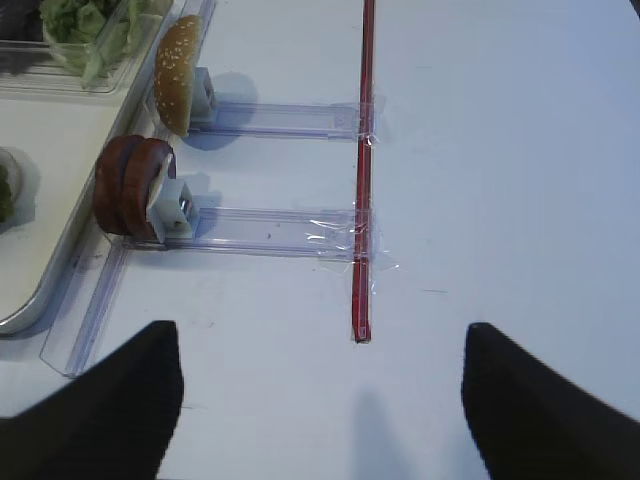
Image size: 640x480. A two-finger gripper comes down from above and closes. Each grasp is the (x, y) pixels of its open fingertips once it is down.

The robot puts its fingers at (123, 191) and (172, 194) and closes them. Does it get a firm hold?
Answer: No

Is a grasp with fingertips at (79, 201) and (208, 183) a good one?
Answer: Yes

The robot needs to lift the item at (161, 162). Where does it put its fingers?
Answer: [[78, 219], [198, 172]]

